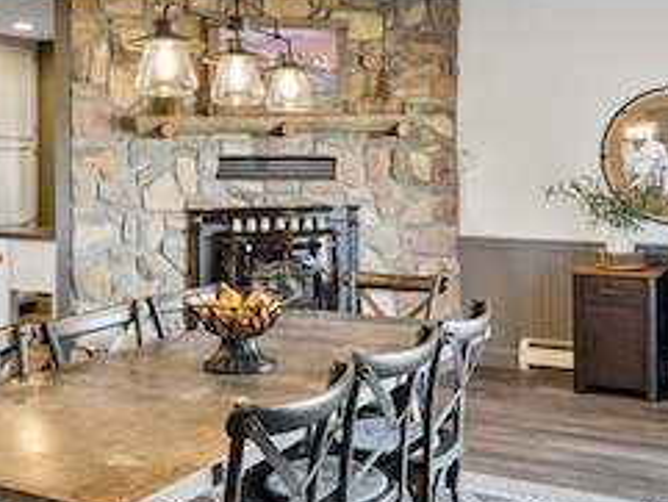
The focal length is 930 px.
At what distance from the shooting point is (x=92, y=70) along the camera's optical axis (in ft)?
17.1

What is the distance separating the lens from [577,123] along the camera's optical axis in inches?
224

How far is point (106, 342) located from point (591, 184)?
301cm

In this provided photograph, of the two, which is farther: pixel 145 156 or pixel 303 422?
pixel 145 156

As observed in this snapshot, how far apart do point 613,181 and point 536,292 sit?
85 centimetres

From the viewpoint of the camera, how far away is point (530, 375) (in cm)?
583

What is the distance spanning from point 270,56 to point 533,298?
2.24 meters

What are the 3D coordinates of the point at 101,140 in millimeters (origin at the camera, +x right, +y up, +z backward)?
(-1336, 645, -5295)

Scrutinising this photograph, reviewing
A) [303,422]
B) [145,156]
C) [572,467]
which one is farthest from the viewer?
[145,156]

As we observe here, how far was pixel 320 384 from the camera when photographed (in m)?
2.64

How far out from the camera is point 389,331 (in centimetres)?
339

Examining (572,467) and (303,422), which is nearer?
(303,422)

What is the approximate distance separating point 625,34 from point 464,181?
1346 millimetres

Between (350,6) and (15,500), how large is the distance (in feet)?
14.4

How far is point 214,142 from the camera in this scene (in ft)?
18.0

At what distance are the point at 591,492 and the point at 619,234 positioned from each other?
6.62 feet

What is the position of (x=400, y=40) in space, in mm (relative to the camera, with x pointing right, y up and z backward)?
(419, 1337, -5773)

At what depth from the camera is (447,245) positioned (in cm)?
596

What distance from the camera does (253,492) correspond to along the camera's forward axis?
265cm

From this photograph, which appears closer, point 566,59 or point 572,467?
point 572,467

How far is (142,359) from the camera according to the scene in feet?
9.69

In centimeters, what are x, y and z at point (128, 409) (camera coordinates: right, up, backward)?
(-51, -39, -237)

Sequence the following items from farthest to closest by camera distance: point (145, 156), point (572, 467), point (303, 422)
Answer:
point (145, 156), point (572, 467), point (303, 422)
